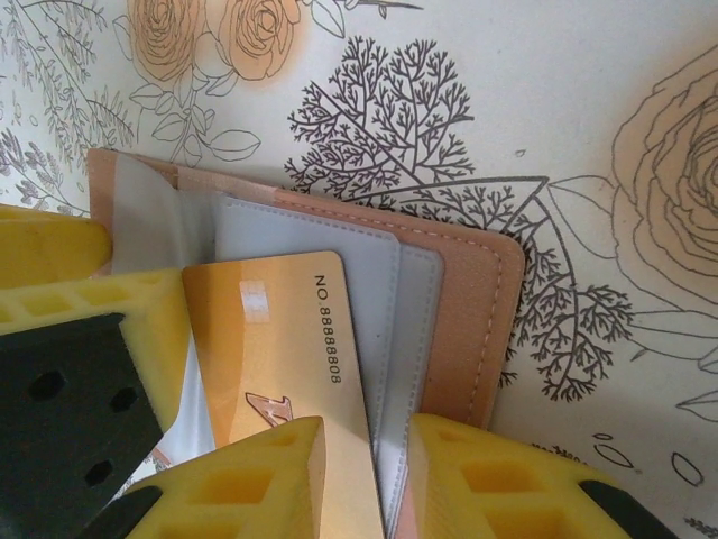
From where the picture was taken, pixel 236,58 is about 11 cm away.
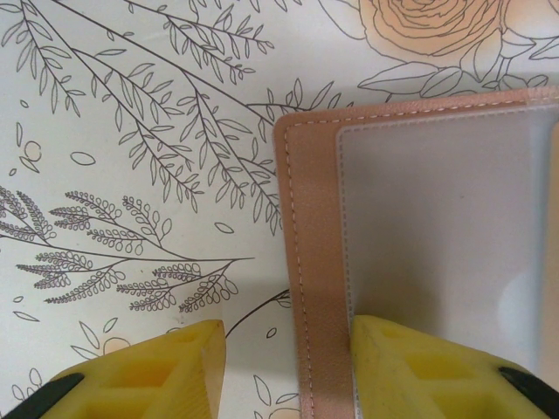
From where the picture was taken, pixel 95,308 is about 11 cm away.
